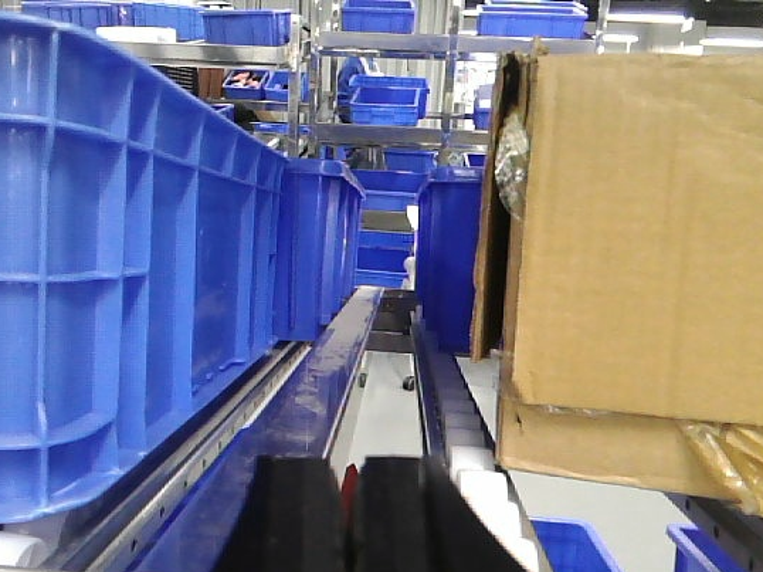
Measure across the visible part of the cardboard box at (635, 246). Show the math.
True size: about 18.9 cm
Endpoints: (635, 54), (635, 486)
Size in the image = 486 - 54 = 432 px
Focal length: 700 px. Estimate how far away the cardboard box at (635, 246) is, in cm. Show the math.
Depth = focal length * true size / size in the image = 700 * 18.9 / 432 = 30.6 cm
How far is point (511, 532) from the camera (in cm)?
27.6
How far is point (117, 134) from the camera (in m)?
0.252
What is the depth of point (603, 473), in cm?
32.6
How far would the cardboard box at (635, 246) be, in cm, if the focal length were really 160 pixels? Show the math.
Depth = focal length * true size / size in the image = 160 * 18.9 / 432 = 7.0 cm
